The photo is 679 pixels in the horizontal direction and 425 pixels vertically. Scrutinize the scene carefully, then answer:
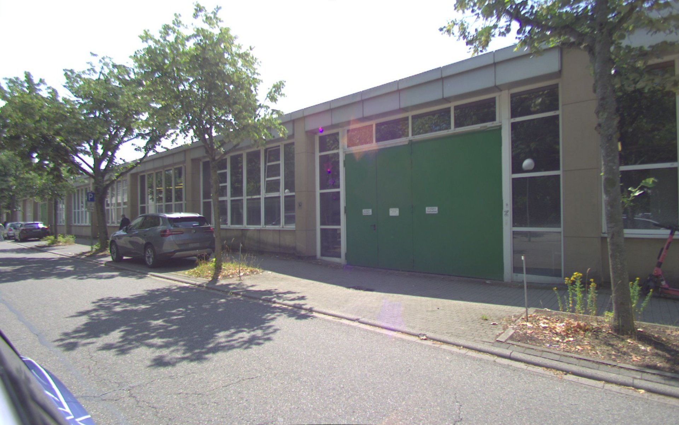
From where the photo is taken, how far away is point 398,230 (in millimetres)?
9730

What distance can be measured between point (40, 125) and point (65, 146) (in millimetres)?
2997

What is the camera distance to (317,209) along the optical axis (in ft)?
38.4

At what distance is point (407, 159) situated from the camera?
375 inches

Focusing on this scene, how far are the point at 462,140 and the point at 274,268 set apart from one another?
6.13 meters

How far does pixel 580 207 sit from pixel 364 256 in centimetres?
555

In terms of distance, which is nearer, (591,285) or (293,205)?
(591,285)

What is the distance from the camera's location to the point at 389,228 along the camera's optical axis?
9.92 meters

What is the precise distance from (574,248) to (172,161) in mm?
16901

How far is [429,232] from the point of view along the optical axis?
29.9ft

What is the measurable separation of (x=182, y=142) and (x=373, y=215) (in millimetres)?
5877

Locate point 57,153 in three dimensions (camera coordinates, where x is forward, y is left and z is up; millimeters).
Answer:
(15189, 11923, 2420)

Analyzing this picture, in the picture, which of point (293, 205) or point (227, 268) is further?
point (293, 205)

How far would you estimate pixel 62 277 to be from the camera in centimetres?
968

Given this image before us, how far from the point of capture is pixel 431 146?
9.07 metres

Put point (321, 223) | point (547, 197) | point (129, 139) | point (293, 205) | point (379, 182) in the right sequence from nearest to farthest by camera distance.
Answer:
point (547, 197) → point (379, 182) → point (321, 223) → point (293, 205) → point (129, 139)

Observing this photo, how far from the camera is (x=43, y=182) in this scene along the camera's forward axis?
20.5 m

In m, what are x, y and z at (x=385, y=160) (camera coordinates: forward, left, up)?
(9.99, -1.44, 1.38)

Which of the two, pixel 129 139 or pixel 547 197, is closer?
pixel 547 197

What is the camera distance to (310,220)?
11.5 m

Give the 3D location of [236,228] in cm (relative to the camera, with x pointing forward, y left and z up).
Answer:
(1480, 409, -69)

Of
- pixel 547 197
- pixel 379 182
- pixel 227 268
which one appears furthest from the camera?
pixel 379 182

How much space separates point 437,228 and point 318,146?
16.0ft
